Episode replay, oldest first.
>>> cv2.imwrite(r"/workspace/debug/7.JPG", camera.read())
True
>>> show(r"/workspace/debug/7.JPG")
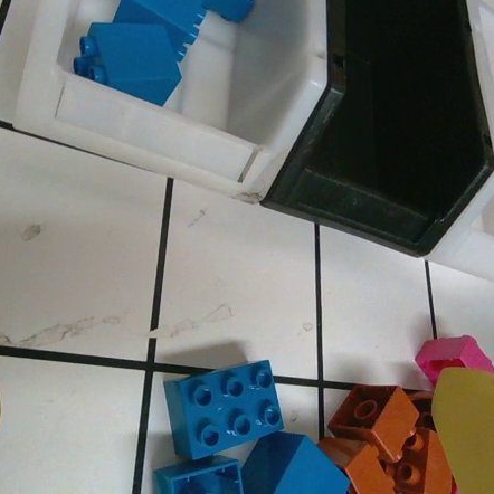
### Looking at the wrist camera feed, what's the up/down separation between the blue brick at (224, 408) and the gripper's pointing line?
Move 8.3 centimetres down.

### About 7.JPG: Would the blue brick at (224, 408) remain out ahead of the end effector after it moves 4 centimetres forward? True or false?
true

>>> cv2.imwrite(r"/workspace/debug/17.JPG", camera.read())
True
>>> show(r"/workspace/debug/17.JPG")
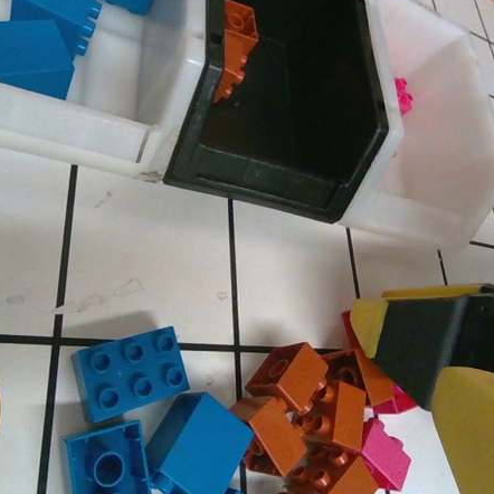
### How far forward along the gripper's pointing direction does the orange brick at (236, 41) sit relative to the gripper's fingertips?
Still 24.7 centimetres.

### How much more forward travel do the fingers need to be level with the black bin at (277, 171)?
Around 17.7 centimetres forward.

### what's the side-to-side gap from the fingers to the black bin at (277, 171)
That's 3.8 centimetres to the right.

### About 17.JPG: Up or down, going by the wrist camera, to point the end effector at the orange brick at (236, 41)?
Move up in the image.

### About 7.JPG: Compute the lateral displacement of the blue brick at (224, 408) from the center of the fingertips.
Best guess: 0.5 centimetres to the right.

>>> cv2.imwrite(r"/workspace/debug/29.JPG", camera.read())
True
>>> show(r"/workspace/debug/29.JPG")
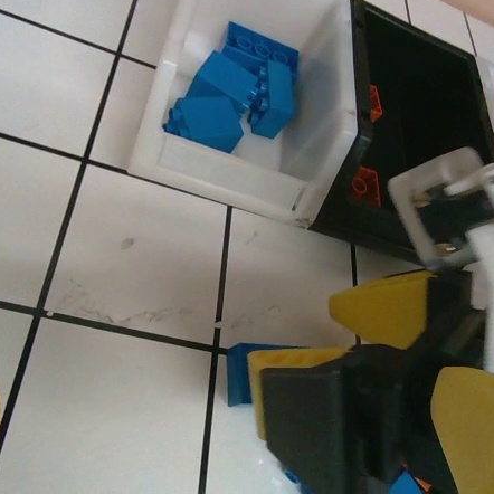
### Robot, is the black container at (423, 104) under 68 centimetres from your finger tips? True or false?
true

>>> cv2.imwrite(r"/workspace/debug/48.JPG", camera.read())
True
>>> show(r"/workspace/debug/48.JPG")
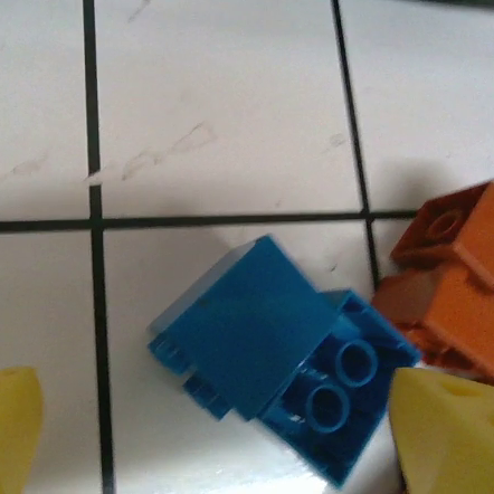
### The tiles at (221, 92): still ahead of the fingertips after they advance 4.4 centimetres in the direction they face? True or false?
true

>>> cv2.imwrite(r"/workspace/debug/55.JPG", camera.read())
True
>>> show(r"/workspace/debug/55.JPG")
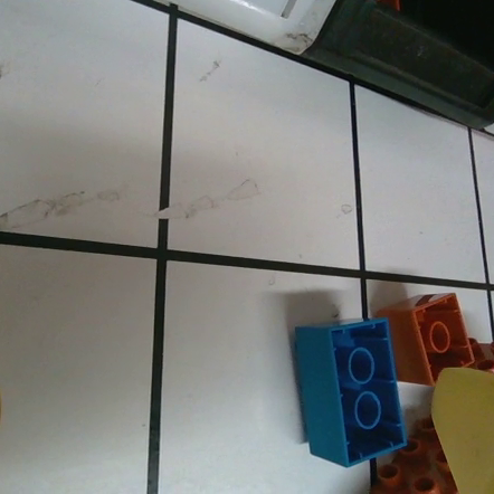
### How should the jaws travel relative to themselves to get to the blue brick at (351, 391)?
5.1 centimetres to the right, 5.4 centimetres down and 5.1 centimetres forward to reach the blue brick at (351, 391).

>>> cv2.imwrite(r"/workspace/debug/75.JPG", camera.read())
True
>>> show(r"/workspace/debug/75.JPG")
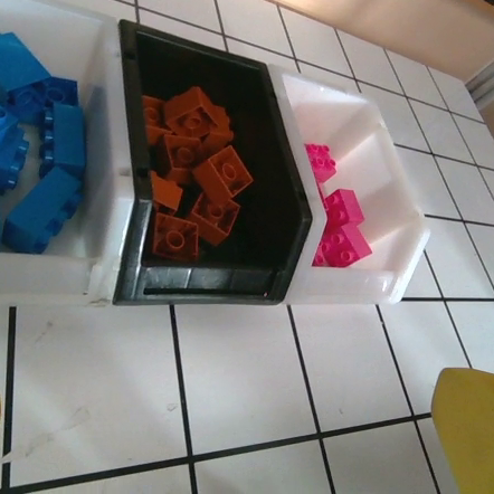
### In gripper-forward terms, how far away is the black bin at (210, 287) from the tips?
About 16.0 centimetres, forward only.

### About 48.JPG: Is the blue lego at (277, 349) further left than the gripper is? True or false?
false

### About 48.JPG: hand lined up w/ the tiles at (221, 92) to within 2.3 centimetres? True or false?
false

